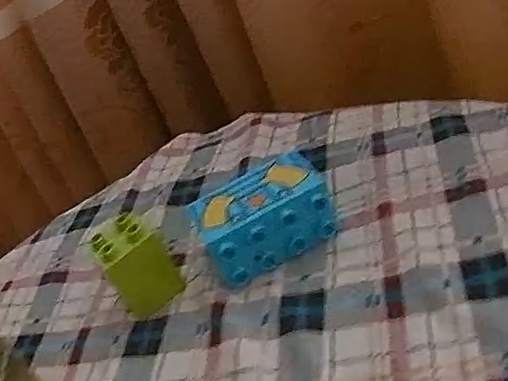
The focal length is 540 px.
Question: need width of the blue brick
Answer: around 6.3 cm

